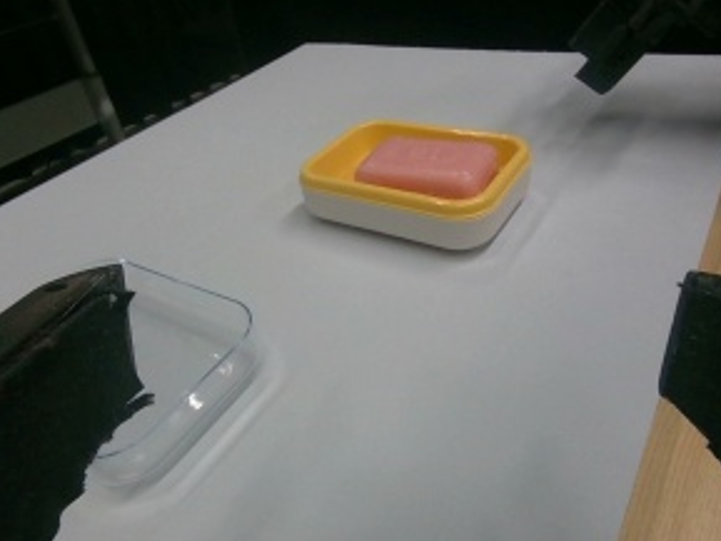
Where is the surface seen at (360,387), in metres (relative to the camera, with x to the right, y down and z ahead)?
(0.000, 0.053, 0.246)

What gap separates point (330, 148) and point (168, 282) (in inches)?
5.47

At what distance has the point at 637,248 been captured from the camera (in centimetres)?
29.9

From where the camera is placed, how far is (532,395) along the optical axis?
0.231 m

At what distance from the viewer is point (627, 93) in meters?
0.461

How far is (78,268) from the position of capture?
35.7cm

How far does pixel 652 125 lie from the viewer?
41.0 cm

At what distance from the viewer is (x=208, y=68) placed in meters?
2.256

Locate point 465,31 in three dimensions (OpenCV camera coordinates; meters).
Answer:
(0.219, -0.502, 1.135)

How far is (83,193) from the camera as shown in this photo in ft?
1.484

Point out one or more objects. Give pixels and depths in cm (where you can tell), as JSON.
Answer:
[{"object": "sheet", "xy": [442, 382], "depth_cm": 24.3}, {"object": "clear tray", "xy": [180, 370]}, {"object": "soap dish", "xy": [417, 205], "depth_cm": 30.1}]

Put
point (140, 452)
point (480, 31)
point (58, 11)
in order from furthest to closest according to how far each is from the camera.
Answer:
point (58, 11), point (480, 31), point (140, 452)

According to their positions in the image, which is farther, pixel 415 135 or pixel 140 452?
pixel 415 135

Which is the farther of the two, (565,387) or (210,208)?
(210,208)

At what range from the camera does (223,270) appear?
33.4 centimetres

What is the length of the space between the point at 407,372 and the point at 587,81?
9.35 inches

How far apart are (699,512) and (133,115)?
91.37 inches

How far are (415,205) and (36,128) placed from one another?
6.037 ft
